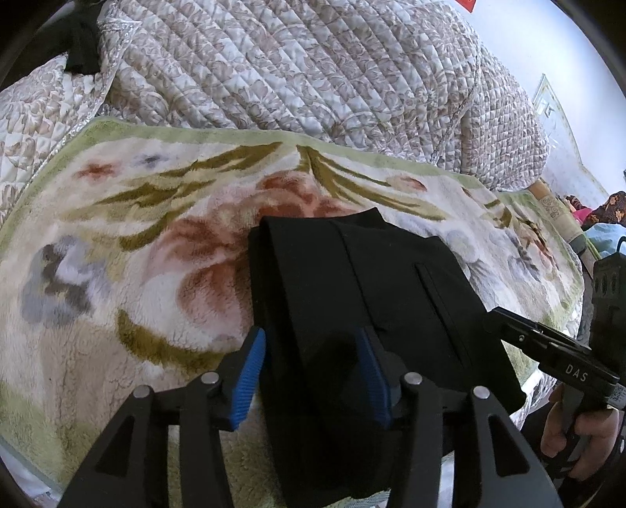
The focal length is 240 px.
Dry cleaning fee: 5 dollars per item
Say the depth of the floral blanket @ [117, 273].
137 mm
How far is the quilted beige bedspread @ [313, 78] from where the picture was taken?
350 mm
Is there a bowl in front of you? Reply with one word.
No
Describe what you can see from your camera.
A folded black garment lies on a fuzzy blanket with a flower pattern and a green border, with a shiny quilted cover behind it. My two dark gripper fingers with blue pads reach in from the bottom, and a hand holding another black gripper device is at the right.
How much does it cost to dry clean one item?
5 dollars
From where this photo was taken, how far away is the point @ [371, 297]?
150 mm
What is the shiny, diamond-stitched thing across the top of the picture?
It is a pale quilted bed cover.
